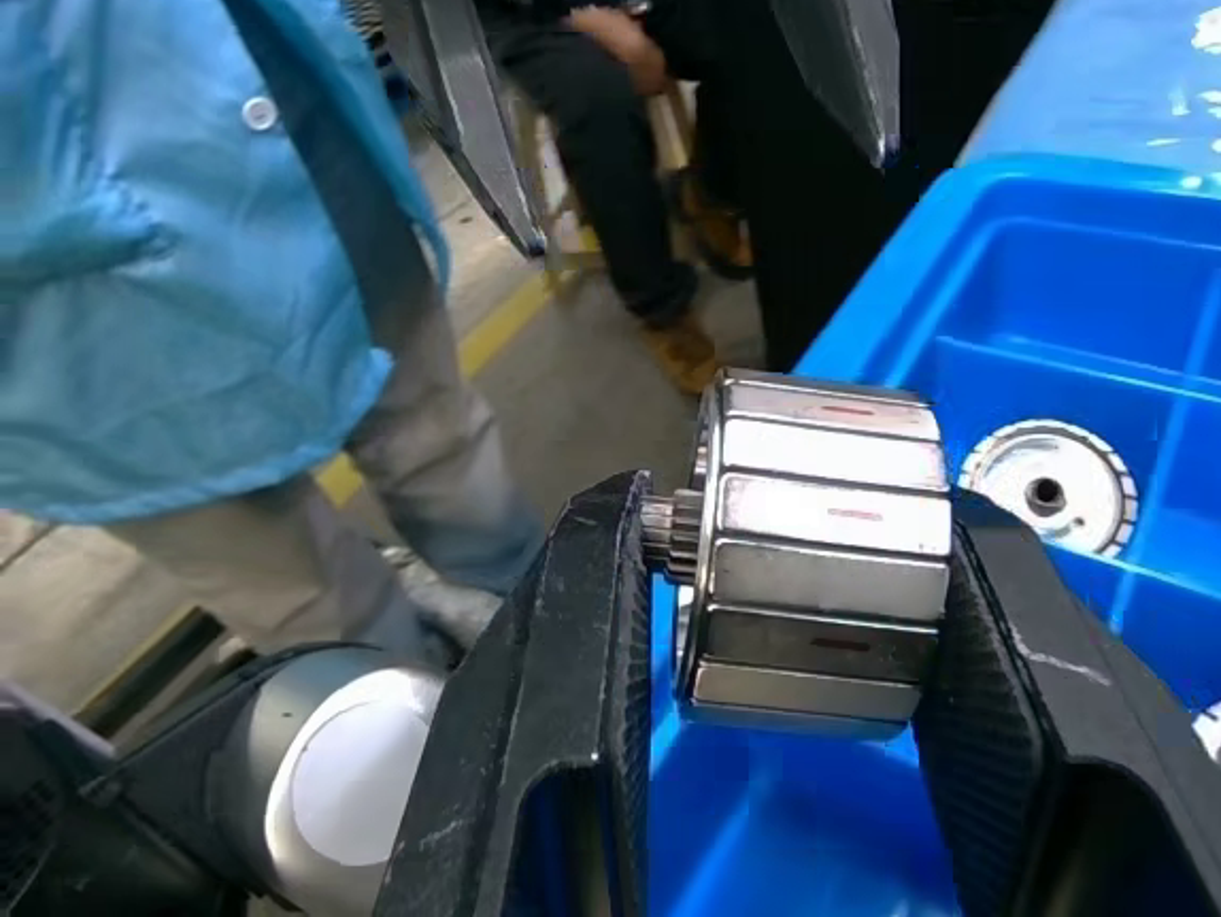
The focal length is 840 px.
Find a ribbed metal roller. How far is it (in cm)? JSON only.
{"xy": [800, 545], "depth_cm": 7.7}
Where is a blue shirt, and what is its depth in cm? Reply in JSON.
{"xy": [205, 405], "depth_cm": 55.1}
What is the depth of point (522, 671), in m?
0.067
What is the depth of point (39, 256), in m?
0.436
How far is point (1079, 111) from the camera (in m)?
0.353
